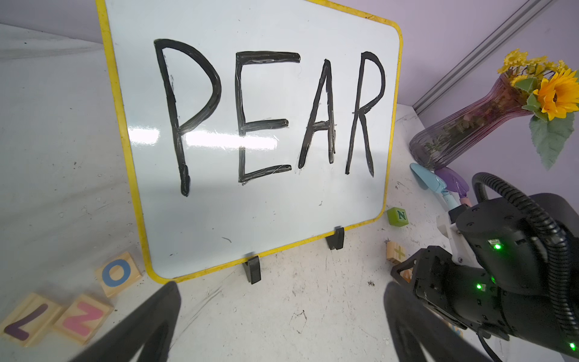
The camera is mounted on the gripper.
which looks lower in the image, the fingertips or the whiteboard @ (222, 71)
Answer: In the image, the fingertips appear lower than the whiteboard @ (222, 71).
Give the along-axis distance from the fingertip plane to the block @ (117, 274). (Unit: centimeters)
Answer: Approx. 8.1 centimeters.
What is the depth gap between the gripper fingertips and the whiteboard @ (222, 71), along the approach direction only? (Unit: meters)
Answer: Around 0.159 meters to go.
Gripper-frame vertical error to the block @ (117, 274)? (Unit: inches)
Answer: For the arm to point straight at the block @ (117, 274), its up/down shift in gripper coordinates is 3.4 inches down.
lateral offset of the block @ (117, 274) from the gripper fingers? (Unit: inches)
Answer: Roughly 6.7 inches to the left for the block @ (117, 274).
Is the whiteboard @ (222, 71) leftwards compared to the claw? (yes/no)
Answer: yes
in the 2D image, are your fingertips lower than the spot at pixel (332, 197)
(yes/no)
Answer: Yes.
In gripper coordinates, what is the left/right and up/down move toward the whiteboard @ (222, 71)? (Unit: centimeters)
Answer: In the gripper's frame, pointing the fingers straight at the whiteboard @ (222, 71) calls for a shift of 6.1 centimeters to the left and 8.6 centimeters up.
